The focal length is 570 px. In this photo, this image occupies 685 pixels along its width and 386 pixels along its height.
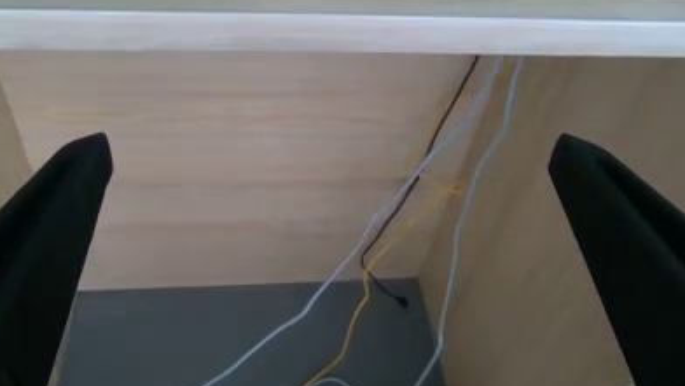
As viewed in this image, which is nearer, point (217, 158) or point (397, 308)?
point (217, 158)

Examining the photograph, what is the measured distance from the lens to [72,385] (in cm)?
101.3

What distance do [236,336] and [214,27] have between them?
0.961 metres

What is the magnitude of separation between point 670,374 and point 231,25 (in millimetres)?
199

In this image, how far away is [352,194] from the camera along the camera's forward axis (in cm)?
103.1

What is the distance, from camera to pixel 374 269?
1.213 meters

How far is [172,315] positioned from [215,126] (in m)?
0.458

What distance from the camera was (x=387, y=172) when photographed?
3.271 feet

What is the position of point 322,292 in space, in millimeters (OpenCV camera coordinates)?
(-51, 209, 1195)

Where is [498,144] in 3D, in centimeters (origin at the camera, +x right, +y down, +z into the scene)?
(22.9, -7.2, 88.6)

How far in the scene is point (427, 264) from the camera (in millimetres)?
1187

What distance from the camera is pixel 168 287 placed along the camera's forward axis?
45.39 inches

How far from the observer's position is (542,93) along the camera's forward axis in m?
0.770

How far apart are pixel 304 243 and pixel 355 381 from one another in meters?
0.277

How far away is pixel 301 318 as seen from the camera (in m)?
1.155

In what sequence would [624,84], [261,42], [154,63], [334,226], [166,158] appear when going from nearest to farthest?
1. [261,42]
2. [624,84]
3. [154,63]
4. [166,158]
5. [334,226]

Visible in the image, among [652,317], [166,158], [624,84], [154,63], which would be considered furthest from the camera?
[166,158]

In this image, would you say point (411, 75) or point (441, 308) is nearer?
point (411, 75)

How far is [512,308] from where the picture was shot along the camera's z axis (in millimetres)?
879

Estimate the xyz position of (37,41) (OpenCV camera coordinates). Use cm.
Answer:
(-13.1, -6.4, 22.9)

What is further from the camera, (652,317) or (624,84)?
(624,84)

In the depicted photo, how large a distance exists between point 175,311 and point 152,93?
513 mm

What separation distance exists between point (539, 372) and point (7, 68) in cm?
82.9
